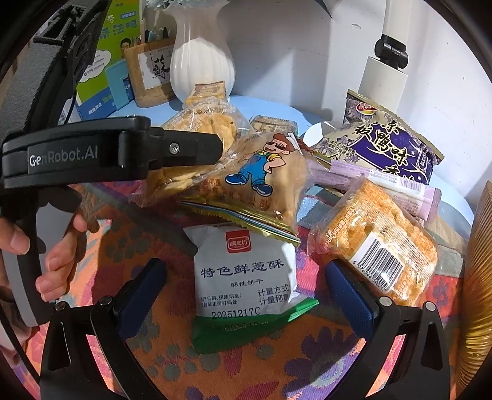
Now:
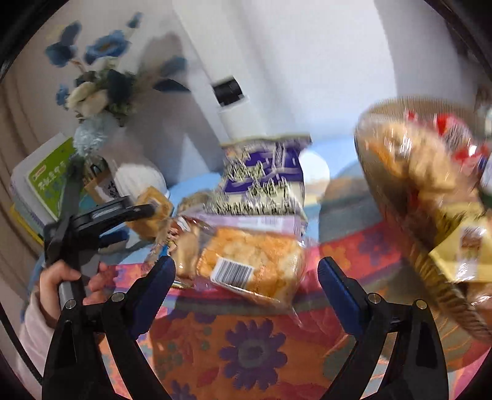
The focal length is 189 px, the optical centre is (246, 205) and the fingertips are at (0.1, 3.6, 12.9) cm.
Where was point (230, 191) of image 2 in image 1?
[361, 154]
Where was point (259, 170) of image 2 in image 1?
[402, 157]
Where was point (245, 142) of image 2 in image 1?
[390, 114]
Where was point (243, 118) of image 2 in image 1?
[392, 90]
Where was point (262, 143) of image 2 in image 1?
[409, 131]
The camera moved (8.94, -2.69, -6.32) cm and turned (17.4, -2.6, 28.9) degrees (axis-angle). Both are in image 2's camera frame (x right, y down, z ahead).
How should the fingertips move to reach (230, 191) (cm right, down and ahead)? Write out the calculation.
In image 1: (361, 154)
Lens distortion: too large to triangulate
Depth ≈ 19.0 cm
Right of the camera = (x - centre x) · depth / focal length = (230 - 246) · 19.0 / 189 = -1.6 cm
Down from the camera = (y - centre y) · depth / focal length = (191 - 205) · 19.0 / 189 = -1.4 cm
Offset = (right, down, depth) - fingertips = (-1.6, -1.4, 19.0) - (0.1, 3.6, 12.9) = (-1.7, -5.0, 6.1) cm
Between the fingers? no
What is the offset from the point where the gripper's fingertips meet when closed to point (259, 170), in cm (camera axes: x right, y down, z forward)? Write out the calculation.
In image 1: (402, 157)
Lens distortion: too large to triangulate
Depth ≈ 17.8 cm
Right of the camera = (x - centre x) · depth / focal length = (259 - 246) · 17.8 / 189 = 1.2 cm
Down from the camera = (y - centre y) · depth / focal length = (170 - 205) · 17.8 / 189 = -3.3 cm
Offset = (right, down, depth) - fingertips = (1.2, -3.3, 17.8) - (0.1, 3.6, 12.9) = (1.1, -6.9, 4.9) cm
Between the fingers? no
